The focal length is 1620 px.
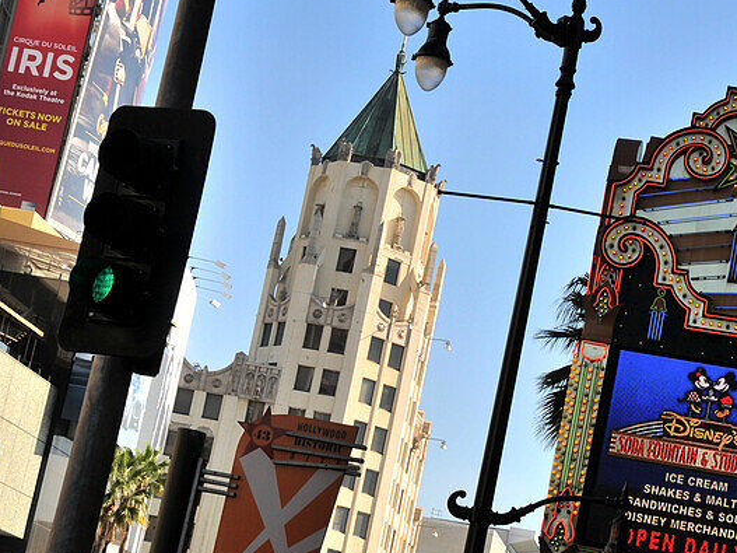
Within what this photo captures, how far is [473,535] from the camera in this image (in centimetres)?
1607

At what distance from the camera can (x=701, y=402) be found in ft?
84.4

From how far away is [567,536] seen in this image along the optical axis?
84.8 feet

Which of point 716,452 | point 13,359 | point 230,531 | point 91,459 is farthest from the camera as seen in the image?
point 13,359

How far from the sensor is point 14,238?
78332 mm

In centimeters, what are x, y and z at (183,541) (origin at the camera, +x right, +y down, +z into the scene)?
(-137, 196, 1209)

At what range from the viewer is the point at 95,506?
7.97 metres

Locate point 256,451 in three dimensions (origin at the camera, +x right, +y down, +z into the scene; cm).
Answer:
(-108, 170, 1579)

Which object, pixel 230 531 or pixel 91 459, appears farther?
pixel 230 531

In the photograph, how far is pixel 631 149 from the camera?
28.0m

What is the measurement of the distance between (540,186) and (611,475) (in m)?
9.98

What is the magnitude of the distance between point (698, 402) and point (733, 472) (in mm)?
1254

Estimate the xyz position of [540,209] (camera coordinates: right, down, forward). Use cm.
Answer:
(178, -70, 1670)

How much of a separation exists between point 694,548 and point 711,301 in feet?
13.3

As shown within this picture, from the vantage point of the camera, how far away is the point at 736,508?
25219 mm

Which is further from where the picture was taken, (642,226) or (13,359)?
(13,359)

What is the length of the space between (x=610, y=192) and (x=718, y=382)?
12.9 ft

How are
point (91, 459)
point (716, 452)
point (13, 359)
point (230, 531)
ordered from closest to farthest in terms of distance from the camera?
point (91, 459)
point (230, 531)
point (716, 452)
point (13, 359)

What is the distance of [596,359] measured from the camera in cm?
2623

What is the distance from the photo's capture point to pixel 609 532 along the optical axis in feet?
84.8

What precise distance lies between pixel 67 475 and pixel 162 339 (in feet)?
2.87

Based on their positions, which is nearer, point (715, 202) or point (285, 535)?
point (285, 535)

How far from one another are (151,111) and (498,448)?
29.0 feet
